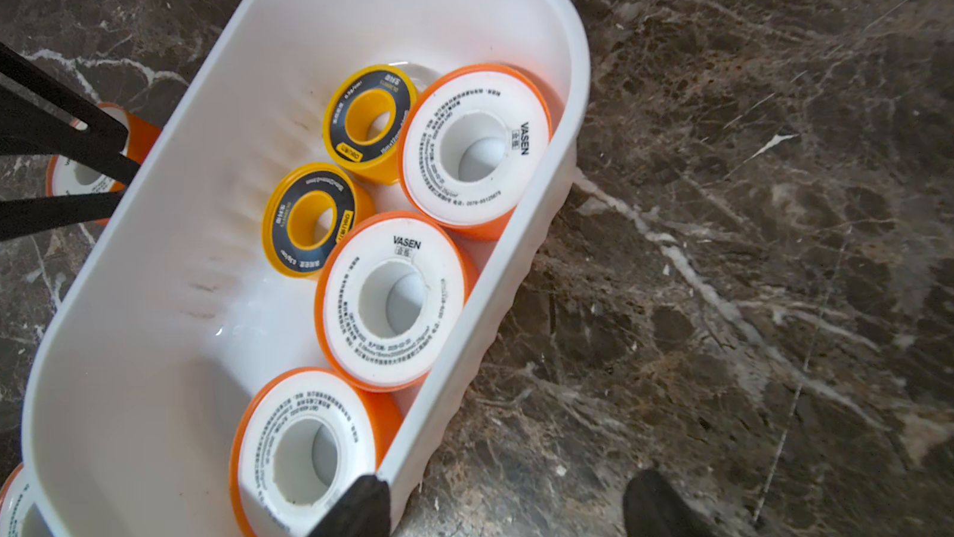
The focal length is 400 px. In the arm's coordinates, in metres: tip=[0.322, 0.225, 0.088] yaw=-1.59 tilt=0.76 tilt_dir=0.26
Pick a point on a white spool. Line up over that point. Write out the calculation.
White spool: at (315, 432)
Spot straight below the gripper: (554, 444)
Error right in the image ≈ -0.106 m
Error up in the image ≈ 0.002 m
Image right, in the arm's axes = (cos(yaw), sin(yaw)) = (cos(-1.59), sin(-1.59)) = (-0.019, -1.000)
Image up, in the arm's axes = (-sin(yaw), cos(yaw)) = (1.000, -0.019)
Move = error right * image right + error up * image up = -0.106 * (-0.019, -1.000) + 0.002 * (1.000, -0.019) = (0.004, 0.106) m
Target = tip + move = (0.322, 0.225) + (0.004, 0.106) = (0.326, 0.331) m
Length of the move = sqrt(0.004^2 + 0.106^2) = 0.106 m
Lined up before the move (within 0.02 m)? 0.106 >= 0.02, so no
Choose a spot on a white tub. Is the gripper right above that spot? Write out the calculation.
White tub: at (180, 324)
Spot straight below the gripper: (554, 444)
Error right in the image ≈ -0.188 m
Error up in the image ≈ 0.047 m
Image right, in the arm's axes = (cos(yaw), sin(yaw)) = (cos(-1.59), sin(-1.59)) = (-0.019, -1.000)
Image up, in the arm's axes = (-sin(yaw), cos(yaw)) = (1.000, -0.019)
Move = error right * image right + error up * image up = -0.188 * (-0.019, -1.000) + 0.047 * (1.000, -0.019) = (0.051, 0.187) m
Target = tip + move = (0.322, 0.225) + (0.051, 0.187) = (0.373, 0.412) m
Length of the move = sqrt(0.051^2 + 0.187^2) = 0.194 m
Lined up (within 0.02 m)? 0.194 >= 0.02, so no
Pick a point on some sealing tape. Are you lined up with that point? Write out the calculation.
Sealing tape: at (478, 128)
Spot straight below the gripper: (554, 444)
Error right in the image ≈ -0.029 m
Error up in the image ≈ 0.127 m
Image right, in the arm's axes = (cos(yaw), sin(yaw)) = (cos(-1.59), sin(-1.59)) = (-0.019, -1.000)
Image up, in the arm's axes = (-sin(yaw), cos(yaw)) = (1.000, -0.019)
Move = error right * image right + error up * image up = -0.029 * (-0.019, -1.000) + 0.127 * (1.000, -0.019) = (0.128, 0.027) m
Target = tip + move = (0.322, 0.225) + (0.128, 0.027) = (0.450, 0.252) m
Length of the move = sqrt(0.128^2 + 0.027^2) = 0.131 m
Lined up (within 0.02 m)? 0.131 >= 0.02, so no
